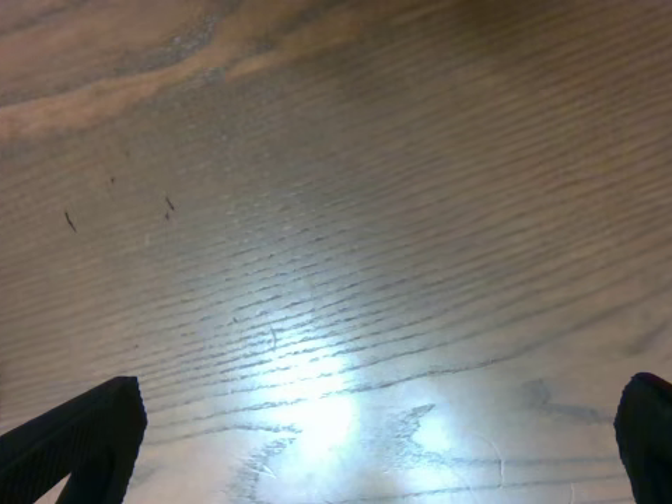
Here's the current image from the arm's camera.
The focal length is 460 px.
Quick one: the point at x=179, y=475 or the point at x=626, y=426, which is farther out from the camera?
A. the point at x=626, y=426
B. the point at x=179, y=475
B
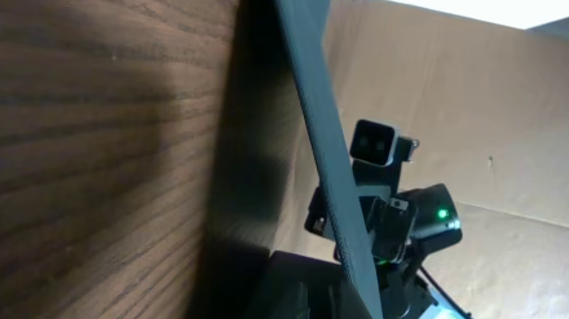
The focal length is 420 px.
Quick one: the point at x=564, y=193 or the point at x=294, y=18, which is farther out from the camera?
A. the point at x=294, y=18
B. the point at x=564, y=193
B
